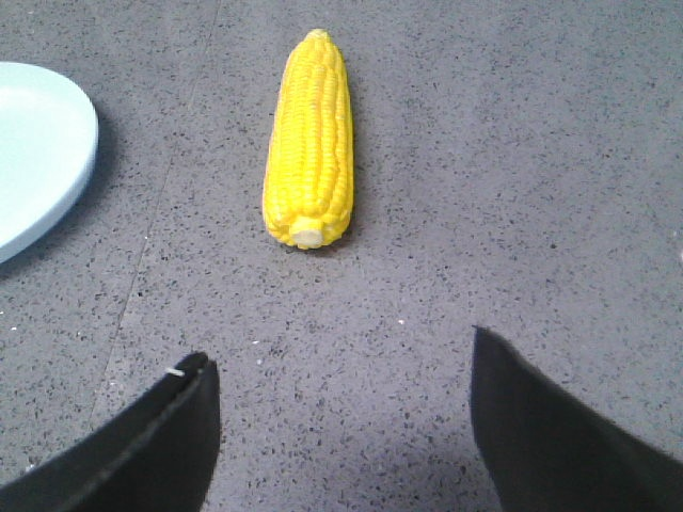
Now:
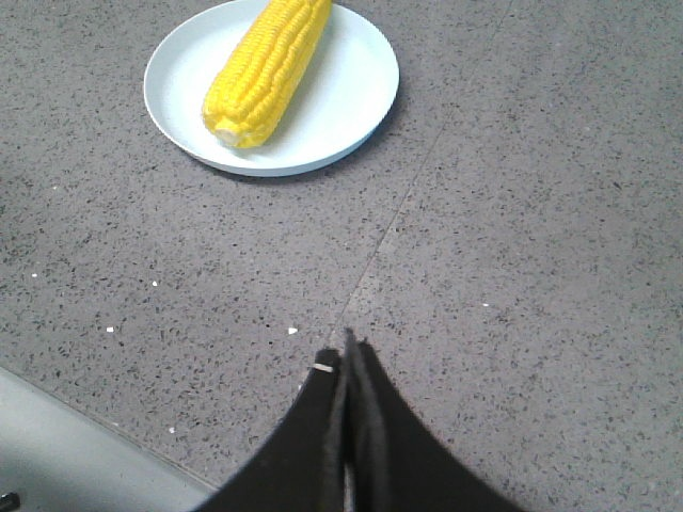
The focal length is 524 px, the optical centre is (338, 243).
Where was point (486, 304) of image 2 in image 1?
[255, 341]
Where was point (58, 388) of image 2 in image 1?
out of view
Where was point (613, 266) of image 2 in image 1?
[373, 251]
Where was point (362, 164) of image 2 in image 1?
[84, 232]
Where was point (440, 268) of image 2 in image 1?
[197, 320]
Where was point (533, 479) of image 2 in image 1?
out of view
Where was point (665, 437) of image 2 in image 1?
[463, 412]
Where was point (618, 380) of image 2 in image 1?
[405, 369]
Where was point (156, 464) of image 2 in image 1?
out of view
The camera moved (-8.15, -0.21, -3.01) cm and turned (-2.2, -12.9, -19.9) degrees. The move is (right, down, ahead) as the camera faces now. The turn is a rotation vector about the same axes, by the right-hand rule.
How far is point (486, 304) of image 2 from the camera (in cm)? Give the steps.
In image 1: (255, 341)
Lens distortion: small
Corrected for the turn = (255, 341) rotated by (2.2, 12.9, 19.9) degrees = (347, 306)
Shift in x = 347 − 486 = -139 px
Pixels from centre = 347 − 338 = 9 px
Depth = (focal length × move right − pixels from centre × move ahead) / shift = (524 × (-8.15) − 9 × (-3.01)) / (-139) = (-4270.6 − (-27.09)) / (-139) = -4243.51 / (-139) = 30.5 cm
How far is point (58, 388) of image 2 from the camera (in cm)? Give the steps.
In image 1: out of view, so can't triangulate
Depth by eye ≈ 28.3 cm
